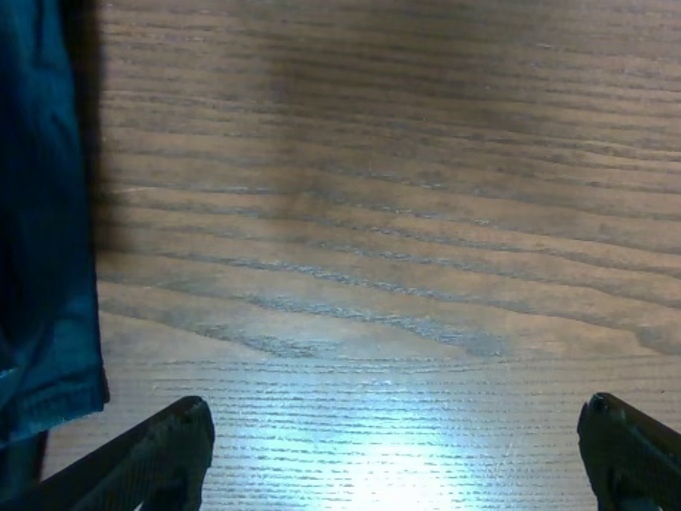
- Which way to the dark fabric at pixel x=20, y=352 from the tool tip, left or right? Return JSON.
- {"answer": "left"}
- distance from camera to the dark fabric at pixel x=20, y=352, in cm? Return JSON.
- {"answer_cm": 16.2}
